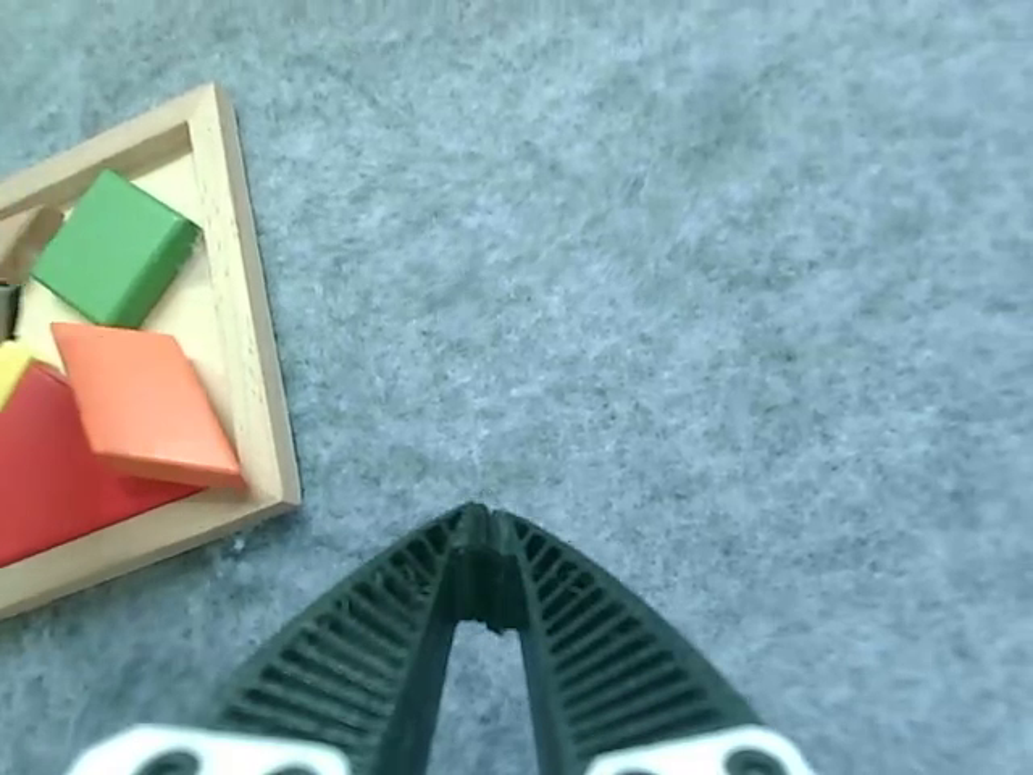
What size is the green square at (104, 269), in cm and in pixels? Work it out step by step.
Real span ≈ 3.4 cm
Endpoints: (77, 310), (153, 199)
Span in pixels = √((153 − 77)² + (310 − 199)²) = 135 px
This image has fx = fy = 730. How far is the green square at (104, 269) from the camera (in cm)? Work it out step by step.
Depth = focal length × real span / span in pixels = 730 × 3.4 / 135 = 18.4 cm
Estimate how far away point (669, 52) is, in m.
0.174
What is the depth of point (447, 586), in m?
0.109
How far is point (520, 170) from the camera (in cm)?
17.6
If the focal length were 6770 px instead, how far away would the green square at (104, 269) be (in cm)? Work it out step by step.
Depth = focal length × real span / span in pixels = 6770 × 3.4 / 135 = 170.5 cm
